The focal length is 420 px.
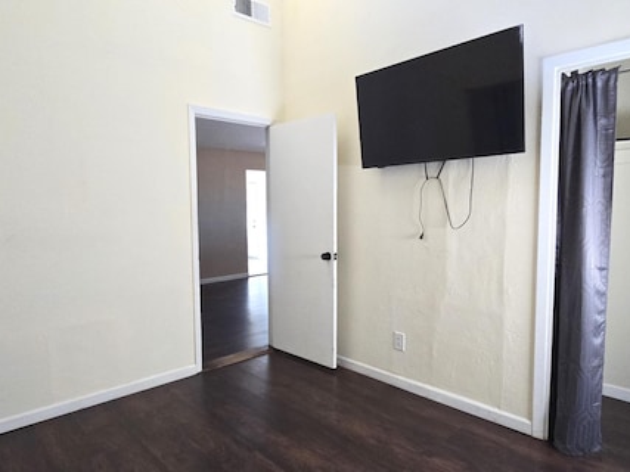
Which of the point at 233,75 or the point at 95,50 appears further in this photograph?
the point at 233,75

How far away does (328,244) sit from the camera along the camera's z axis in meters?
3.22

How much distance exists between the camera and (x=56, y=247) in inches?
104

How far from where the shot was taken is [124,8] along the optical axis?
283cm

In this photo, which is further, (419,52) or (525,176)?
(419,52)

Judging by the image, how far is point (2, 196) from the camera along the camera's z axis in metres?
2.47

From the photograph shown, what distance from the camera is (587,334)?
79.4 inches

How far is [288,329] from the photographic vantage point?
3.59 meters

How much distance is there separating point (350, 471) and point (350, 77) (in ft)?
8.47

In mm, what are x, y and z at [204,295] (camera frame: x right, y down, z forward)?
(-1527, 834, 5983)

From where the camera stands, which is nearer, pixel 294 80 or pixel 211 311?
pixel 294 80

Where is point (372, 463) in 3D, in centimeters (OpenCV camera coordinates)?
(29, 114, 208)

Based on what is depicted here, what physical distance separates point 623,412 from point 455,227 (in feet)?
5.01

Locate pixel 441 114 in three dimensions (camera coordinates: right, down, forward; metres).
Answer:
(0.75, -0.71, 2.41)

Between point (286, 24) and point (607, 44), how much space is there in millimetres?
2499

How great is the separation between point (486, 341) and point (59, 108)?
291 centimetres

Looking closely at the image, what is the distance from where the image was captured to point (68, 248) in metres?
2.69

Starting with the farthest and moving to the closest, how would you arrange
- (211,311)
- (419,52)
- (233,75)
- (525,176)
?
(211,311), (233,75), (419,52), (525,176)

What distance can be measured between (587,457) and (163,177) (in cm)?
306

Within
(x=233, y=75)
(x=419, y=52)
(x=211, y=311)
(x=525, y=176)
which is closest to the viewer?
(x=525, y=176)

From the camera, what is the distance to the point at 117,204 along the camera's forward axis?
2.85m

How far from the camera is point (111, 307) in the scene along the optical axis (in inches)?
113

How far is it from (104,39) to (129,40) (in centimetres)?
15
